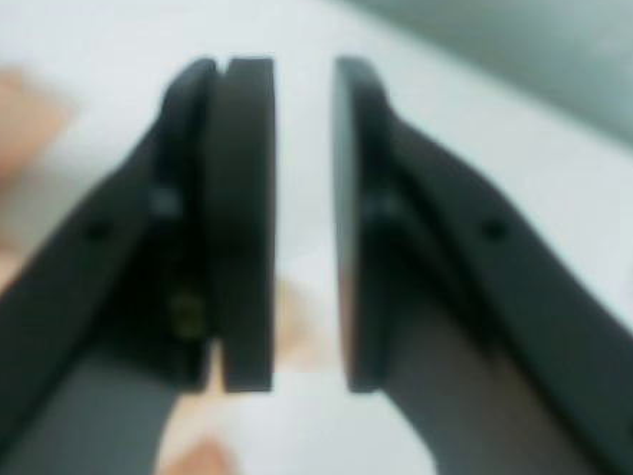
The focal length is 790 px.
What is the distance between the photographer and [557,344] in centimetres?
6.9

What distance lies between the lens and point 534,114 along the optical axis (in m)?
0.556

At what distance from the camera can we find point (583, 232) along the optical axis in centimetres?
52.9

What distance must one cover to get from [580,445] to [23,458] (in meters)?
0.042

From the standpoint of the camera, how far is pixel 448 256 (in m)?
0.083

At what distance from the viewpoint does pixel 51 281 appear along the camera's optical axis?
7.8 cm

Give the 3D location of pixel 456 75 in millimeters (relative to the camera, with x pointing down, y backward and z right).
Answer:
(-115, -549, 99)

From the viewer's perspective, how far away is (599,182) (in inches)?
21.54

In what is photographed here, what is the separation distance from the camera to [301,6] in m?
0.531

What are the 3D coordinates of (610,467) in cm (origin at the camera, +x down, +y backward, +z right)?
(1.6, -5.8, 2.1)

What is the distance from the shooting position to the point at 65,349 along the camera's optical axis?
69 millimetres

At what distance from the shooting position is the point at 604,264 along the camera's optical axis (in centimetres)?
52.3

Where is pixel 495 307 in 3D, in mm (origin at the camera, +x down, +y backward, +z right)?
(6, -73, 16)
